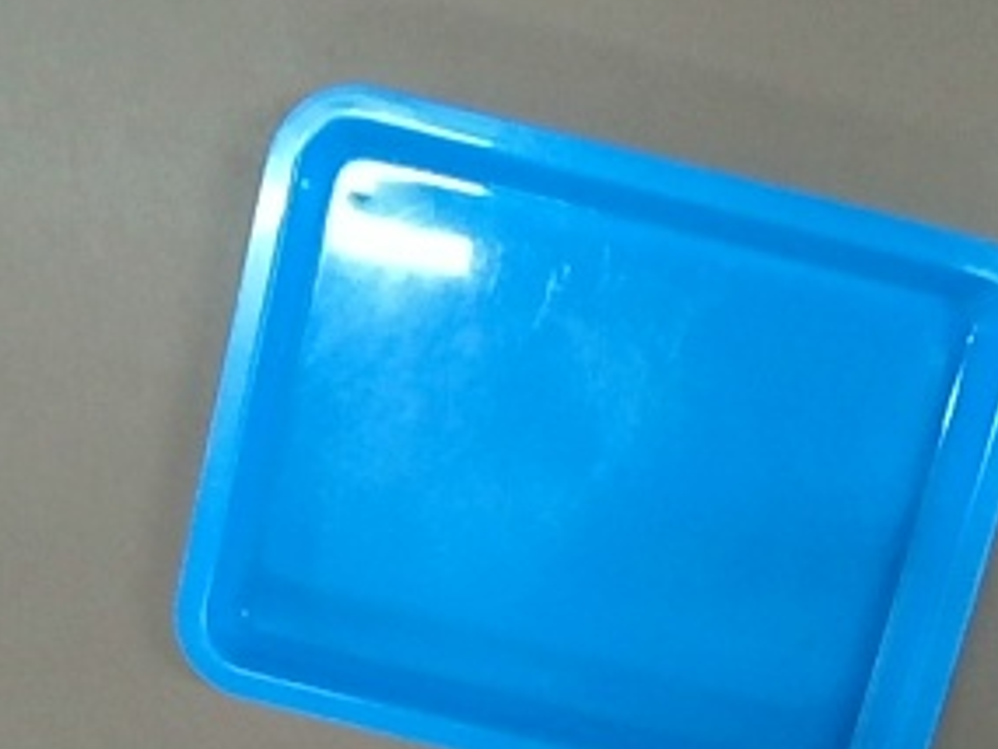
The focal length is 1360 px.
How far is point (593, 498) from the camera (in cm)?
60.6
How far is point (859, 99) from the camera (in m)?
0.575
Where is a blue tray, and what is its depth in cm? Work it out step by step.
Position in the image: (614, 453)
Edge pixels: (222, 371), (983, 559)
Apparent size = √((983 − 222)² + (559 − 371)²) = 784 px
Real size ≈ 33.4 cm
Depth = focal length × real size / apparent size = 1360 × 33.4 / 784 = 57.9 cm
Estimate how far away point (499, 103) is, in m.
0.578
